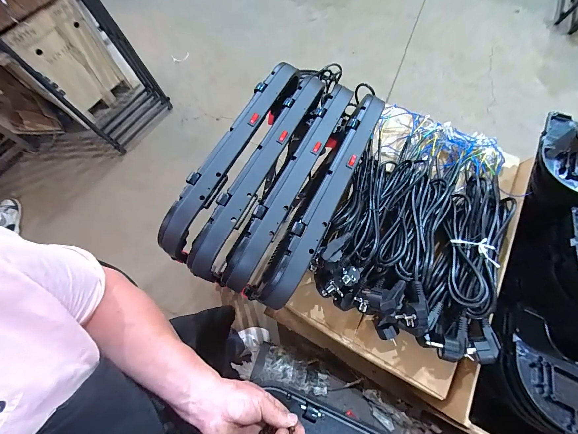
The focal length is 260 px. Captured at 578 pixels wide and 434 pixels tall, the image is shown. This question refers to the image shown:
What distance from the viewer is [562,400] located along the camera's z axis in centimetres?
39.1

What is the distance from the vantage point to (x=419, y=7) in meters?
1.954

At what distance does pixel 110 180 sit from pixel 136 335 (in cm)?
163.9

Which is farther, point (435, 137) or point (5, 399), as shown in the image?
point (435, 137)

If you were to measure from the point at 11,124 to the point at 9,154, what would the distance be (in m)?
0.198

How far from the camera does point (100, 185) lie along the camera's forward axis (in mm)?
1656

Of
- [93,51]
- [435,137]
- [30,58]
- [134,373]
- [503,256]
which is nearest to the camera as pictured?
[134,373]

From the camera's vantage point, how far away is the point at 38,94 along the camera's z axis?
69.90 inches

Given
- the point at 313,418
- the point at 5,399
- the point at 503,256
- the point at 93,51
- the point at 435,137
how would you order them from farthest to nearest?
the point at 93,51
the point at 435,137
the point at 503,256
the point at 313,418
the point at 5,399

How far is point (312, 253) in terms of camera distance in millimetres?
408

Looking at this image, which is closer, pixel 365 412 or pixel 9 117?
pixel 365 412

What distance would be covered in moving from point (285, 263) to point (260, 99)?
32.7 cm

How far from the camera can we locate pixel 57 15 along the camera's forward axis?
1451 millimetres

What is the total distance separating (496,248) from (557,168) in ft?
0.587

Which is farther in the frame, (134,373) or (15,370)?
(134,373)

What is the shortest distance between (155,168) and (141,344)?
151.7 centimetres

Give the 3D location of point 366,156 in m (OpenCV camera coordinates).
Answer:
(0.169, -0.132, 0.563)

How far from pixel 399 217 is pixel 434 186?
124mm

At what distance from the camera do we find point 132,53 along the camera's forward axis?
1637mm

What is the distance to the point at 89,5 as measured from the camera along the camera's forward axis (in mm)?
1468

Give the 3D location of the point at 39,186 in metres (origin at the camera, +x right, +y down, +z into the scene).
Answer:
(-1.576, -0.192, 1.628)

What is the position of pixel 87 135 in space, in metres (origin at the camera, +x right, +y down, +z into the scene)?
(-1.388, -0.564, 1.772)

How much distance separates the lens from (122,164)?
5.581ft
